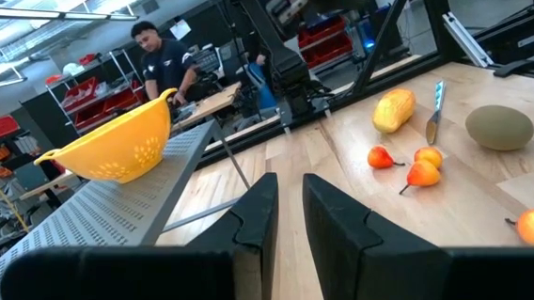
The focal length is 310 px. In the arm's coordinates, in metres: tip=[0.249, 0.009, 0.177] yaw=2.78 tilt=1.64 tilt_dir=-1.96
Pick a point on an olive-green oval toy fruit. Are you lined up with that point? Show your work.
Olive-green oval toy fruit: pixel (500, 128)
Where the gripper would land, going straight down: below the image
Gap right in the image ≈ 0.223 m
Gap up in the image ≈ 0.236 m
Image right, in the arm's axes = (cos(yaw), sin(yaw)) = (cos(2.78), sin(2.78)) = (-0.935, 0.354)
Image up, in the arm's axes = (-sin(yaw), cos(yaw)) = (-0.354, -0.935)
Move = gap right × image right + gap up × image up = 0.223 × (-0.935, 0.354) + 0.236 × (-0.354, -0.935) = (-0.292, -0.142) m
Goal = tip + move = (0.249, 0.009) + (-0.292, -0.142) = (-0.043, -0.133) m
Length of the move = √((-0.292)² + (-0.142)²) = 0.325 m
Lined up (within 0.02 m)? 0.325 ≥ 0.02, so no
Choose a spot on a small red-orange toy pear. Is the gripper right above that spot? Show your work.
Small red-orange toy pear: pixel (423, 175)
Where the gripper would land, going straight down: below the image
Gap right in the image ≈ 0.125 m
Gap up in the image ≈ 0.233 m
Image right, in the arm's axes = (cos(yaw), sin(yaw)) = (cos(2.78), sin(2.78)) = (-0.935, 0.354)
Image up, in the arm's axes = (-sin(yaw), cos(yaw)) = (-0.354, -0.935)
Move = gap right × image right + gap up × image up = 0.125 × (-0.935, 0.354) + 0.233 × (-0.354, -0.935) = (-0.199, -0.174) m
Goal = tip + move = (0.249, 0.009) + (-0.199, -0.174) = (0.050, -0.165) m
Length of the move = √((-0.199)² + (-0.174)²) = 0.264 m
Lined up (within 0.02 m)? 0.264 ≥ 0.02, so no
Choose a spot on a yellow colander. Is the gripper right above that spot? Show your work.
Yellow colander: pixel (116, 153)
Where the gripper would land, going straight down: below the image
Gap right in the image ≈ -0.187 m
Gap up in the image ≈ 0.222 m
Image right, in the arm's axes = (cos(yaw), sin(yaw)) = (cos(2.78), sin(2.78)) = (-0.935, 0.354)
Image up, in the arm's axes = (-sin(yaw), cos(yaw)) = (-0.354, -0.935)
Move = gap right × image right + gap up × image up = -0.187 × (-0.935, 0.354) + 0.222 × (-0.354, -0.935) = (0.096, -0.274) m
Goal = tip + move = (0.249, 0.009) + (0.096, -0.274) = (0.345, -0.265) m
Length of the move = √(0.096² + (-0.274)²) = 0.290 m
Lined up (within 0.02 m)? 0.290 ≥ 0.02, so no
